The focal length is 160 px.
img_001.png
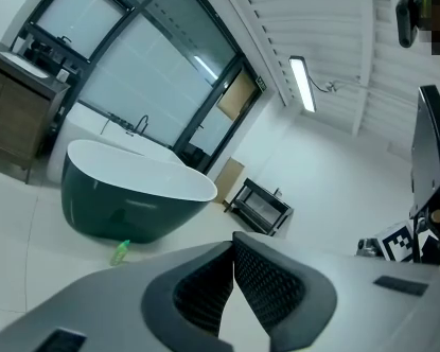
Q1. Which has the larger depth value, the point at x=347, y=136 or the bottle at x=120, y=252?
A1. The point at x=347, y=136.

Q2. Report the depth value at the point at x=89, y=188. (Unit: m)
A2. 0.77 metres.

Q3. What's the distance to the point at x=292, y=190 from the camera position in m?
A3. 2.91 metres.

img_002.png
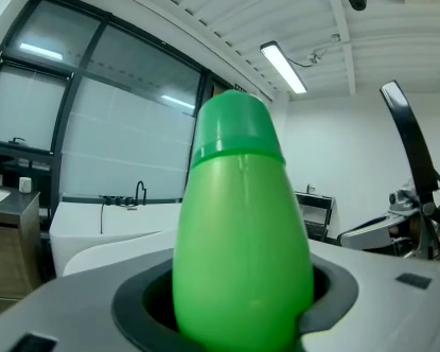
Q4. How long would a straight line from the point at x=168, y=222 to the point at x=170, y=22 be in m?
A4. 2.21 metres.

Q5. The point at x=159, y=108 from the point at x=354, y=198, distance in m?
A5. 3.18 metres.

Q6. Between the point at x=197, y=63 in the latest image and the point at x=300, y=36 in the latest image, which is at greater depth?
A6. The point at x=197, y=63 in the latest image.

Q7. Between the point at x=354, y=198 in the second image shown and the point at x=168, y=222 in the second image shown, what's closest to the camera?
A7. The point at x=168, y=222 in the second image shown.

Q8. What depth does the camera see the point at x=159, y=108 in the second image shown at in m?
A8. 1.81 metres.

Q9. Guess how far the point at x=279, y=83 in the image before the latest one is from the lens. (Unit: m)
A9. 2.56 metres.

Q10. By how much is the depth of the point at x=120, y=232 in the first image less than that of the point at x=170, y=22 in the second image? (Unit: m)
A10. 0.25 metres.

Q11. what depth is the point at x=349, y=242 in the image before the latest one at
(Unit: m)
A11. 2.13 metres.

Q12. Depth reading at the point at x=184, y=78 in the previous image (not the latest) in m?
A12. 1.99 metres.

